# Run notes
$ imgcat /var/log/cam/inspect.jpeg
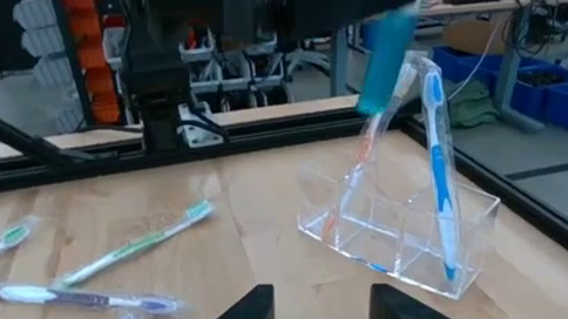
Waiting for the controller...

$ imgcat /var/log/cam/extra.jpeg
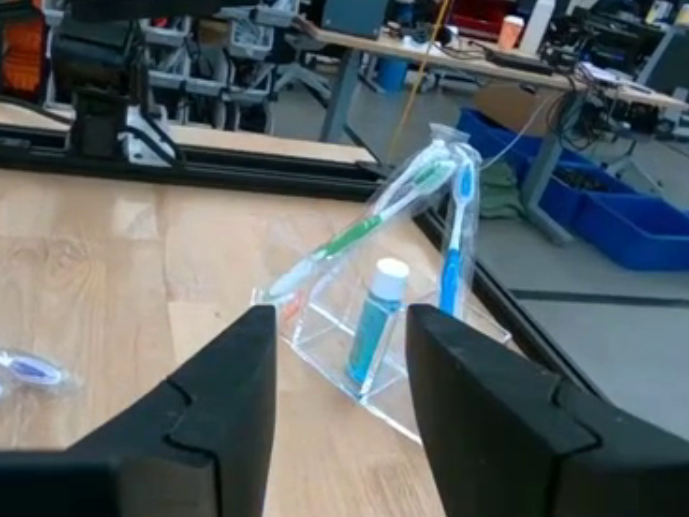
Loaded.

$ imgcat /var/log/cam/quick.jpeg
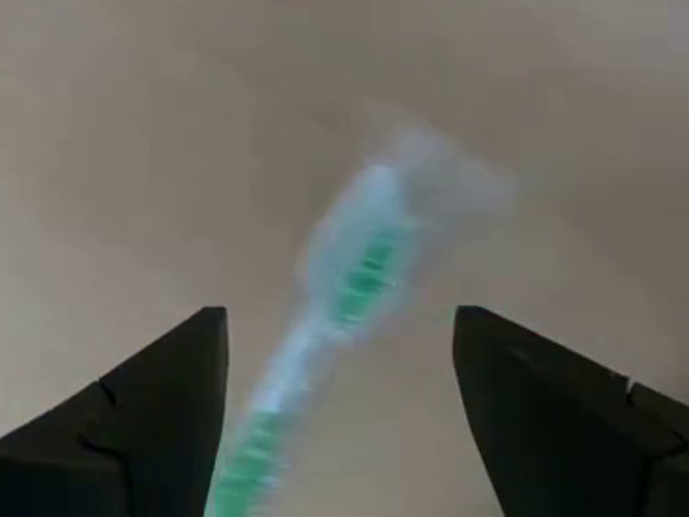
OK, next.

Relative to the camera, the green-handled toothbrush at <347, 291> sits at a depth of 140 mm.
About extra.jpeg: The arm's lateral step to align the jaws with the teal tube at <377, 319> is 53 mm to the right.
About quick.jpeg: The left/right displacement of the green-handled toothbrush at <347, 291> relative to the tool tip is 5 mm to the right.
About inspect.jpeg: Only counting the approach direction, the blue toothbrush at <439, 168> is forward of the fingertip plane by 280 mm.
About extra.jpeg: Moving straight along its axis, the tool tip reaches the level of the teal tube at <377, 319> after 260 mm.
